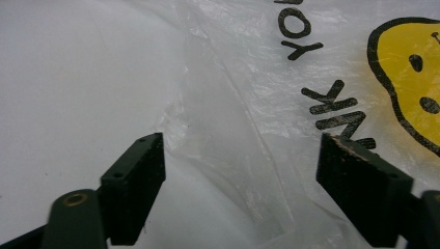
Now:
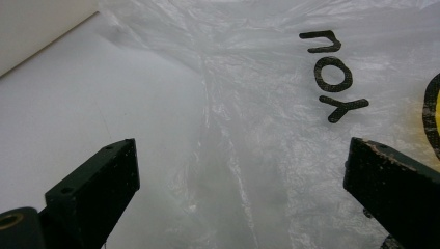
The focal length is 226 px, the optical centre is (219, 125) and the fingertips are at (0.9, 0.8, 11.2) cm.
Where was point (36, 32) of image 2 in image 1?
out of view
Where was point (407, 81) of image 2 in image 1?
[355, 30]
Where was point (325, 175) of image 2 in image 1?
[284, 99]
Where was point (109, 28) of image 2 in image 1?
out of view
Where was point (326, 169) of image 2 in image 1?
[285, 95]
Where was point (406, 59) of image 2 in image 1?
[355, 14]
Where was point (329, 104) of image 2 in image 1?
[290, 47]
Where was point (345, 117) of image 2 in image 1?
[302, 56]
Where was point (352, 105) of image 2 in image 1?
[309, 48]
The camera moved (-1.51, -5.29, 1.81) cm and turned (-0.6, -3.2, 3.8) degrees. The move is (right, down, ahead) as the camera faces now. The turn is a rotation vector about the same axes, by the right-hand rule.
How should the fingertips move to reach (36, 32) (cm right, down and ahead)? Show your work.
Match in image 1: out of view, so can't triangulate
Depth by eye ~ 18.7 cm
Right of the camera ~ -15.3 cm
Down from the camera ~ -7.8 cm
Offset = (right, down, depth) - fingertips = (-15.3, -7.8, 18.7) - (0.9, 0.8, 11.2) = (-16.2, -8.6, 7.5) cm
Would closing now pinch that exact spot? no
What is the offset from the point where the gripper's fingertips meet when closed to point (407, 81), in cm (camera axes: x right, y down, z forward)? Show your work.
Match in image 1: (355, 30)
Lens distortion: small
Corrected for the turn = (355, 30) rotated by (0.6, 3.2, -3.8) degrees = (366, 14)
Shift in y = 14 - 81 = -67 px
Pixels from centre = 14 - 125 = -111 px
Depth = (focal length * move down - pixels from centre * move ahead) / shift = (226 * (-5.29) - (-111) * 1.81) / (-67) = (-1195.54 - (-200.91)) / (-67) = -994.63 / (-67) = 14.8 cm
Right of the camera = (x - centre x) * depth / focal length = (407 - 219) * 14.8 / 226 = 12.3 cm
Down from the camera = (y - centre y) * depth / focal length = (81 - 125) * 14.8 / 226 = -2.9 cm
Offset = (right, down, depth) - fingertips = (12.3, -2.9, 14.8) - (0.9, 0.8, 11.2) = (11.4, -3.7, 3.6) cm
Would closing now pinch that exact spot? no
